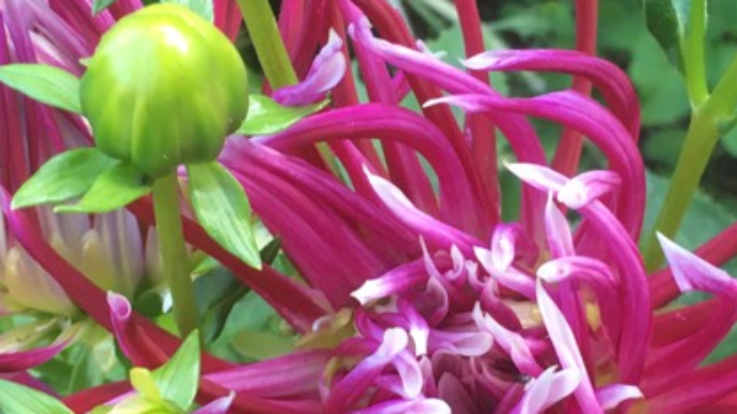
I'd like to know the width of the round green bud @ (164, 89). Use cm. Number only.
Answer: 2.0
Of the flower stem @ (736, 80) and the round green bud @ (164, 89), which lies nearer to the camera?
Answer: round green bud
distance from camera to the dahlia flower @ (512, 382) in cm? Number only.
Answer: 32.0
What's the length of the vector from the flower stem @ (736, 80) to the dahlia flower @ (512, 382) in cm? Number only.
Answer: 5.6
